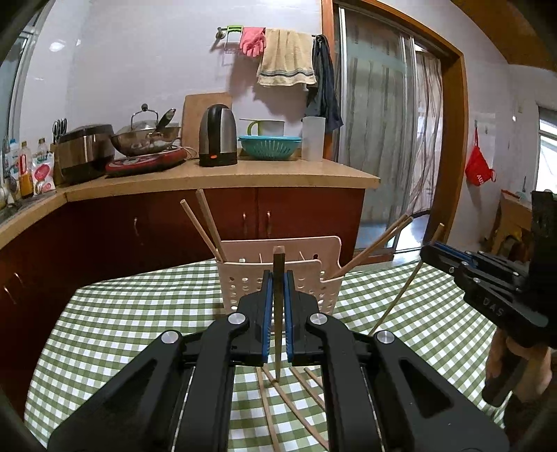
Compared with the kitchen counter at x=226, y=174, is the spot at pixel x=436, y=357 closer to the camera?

yep

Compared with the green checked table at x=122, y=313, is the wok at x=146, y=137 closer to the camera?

nope

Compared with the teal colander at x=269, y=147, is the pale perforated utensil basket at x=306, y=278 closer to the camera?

yep

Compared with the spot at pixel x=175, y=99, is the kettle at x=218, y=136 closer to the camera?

yep

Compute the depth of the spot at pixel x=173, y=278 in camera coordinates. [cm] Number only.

45.3

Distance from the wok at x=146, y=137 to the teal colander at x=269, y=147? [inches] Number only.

19.8

